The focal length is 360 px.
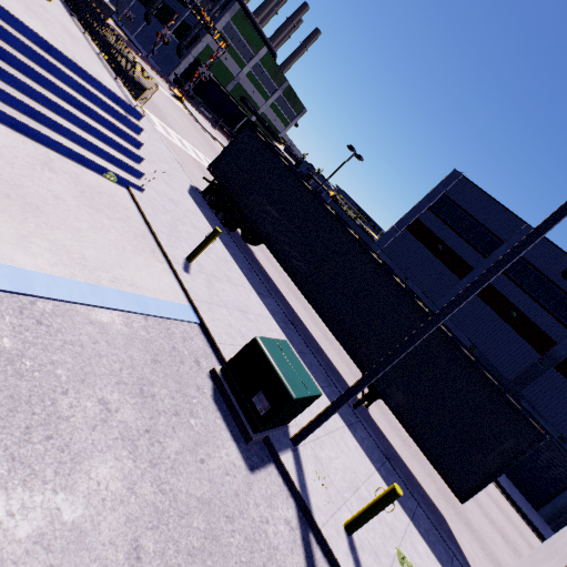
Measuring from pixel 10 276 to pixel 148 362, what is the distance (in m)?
2.18

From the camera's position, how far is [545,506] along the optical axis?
24088 millimetres

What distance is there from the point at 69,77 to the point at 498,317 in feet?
99.5

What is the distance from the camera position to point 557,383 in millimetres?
24954

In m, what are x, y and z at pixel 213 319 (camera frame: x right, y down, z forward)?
(-1.56, 0.78, 8.32)

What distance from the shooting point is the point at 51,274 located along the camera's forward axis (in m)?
5.61

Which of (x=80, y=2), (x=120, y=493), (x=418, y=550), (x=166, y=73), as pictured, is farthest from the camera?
(x=166, y=73)

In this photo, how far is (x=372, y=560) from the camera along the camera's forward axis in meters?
6.33

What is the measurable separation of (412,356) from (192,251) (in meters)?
6.95

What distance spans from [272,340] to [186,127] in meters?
29.8

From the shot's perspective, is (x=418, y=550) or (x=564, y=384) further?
(x=564, y=384)

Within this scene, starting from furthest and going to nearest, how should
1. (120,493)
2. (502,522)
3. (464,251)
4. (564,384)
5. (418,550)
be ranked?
(464,251) → (564,384) → (502,522) → (418,550) → (120,493)

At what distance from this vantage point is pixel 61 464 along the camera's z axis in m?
3.88

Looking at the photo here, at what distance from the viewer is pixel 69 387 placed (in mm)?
4549

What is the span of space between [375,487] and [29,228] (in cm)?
873

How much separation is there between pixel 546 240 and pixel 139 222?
30.6 metres

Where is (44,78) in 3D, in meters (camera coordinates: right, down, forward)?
(-5.67, -4.94, 8.68)

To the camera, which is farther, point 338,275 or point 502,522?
point 502,522

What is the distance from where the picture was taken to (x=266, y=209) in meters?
14.1

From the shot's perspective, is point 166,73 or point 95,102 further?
point 166,73

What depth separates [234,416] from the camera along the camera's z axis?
6485mm

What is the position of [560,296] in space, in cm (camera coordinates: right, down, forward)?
(2142, 99, 2590)

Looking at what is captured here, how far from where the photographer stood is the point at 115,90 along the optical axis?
10.9 m
